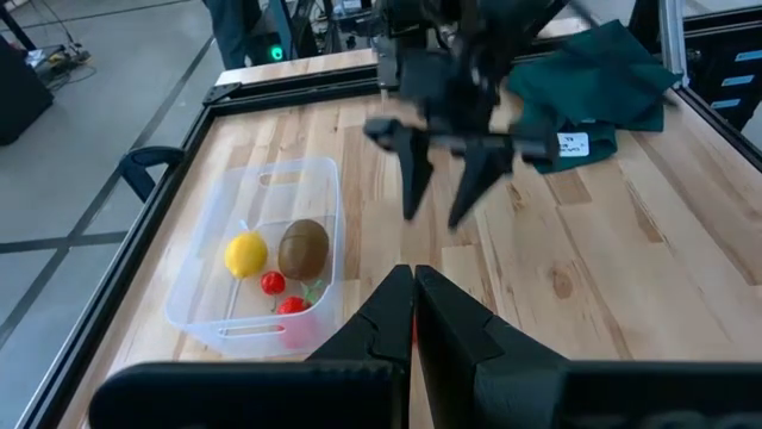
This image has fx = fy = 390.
[request] Would it be wrong to say the gripper is to the left of the yellow lemon @ (247, 248) in the wrist camera image?
[reply] Yes.
[request] Reading the camera's view from left to right, is the gripper reached before the yellow lemon @ (247, 248)?
[reply] No.
